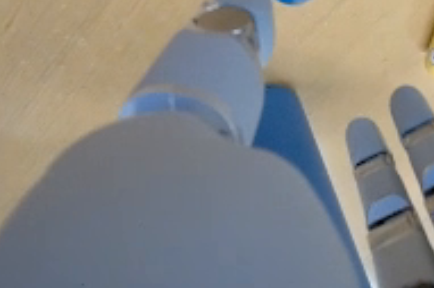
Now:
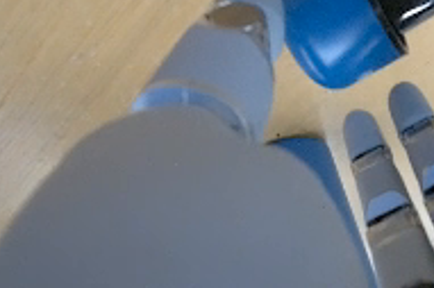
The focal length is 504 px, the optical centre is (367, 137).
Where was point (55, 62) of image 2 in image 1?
out of view
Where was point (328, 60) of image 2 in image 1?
out of view
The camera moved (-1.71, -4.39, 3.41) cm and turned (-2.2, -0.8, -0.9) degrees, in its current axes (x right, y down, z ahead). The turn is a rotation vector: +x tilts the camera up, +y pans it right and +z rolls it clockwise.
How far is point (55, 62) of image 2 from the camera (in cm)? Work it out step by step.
In image 1: out of view, so can't triangulate
Depth ≈ 16.9 cm
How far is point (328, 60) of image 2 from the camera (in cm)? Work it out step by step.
In image 1: out of view, so can't triangulate
Depth ≈ 15.7 cm
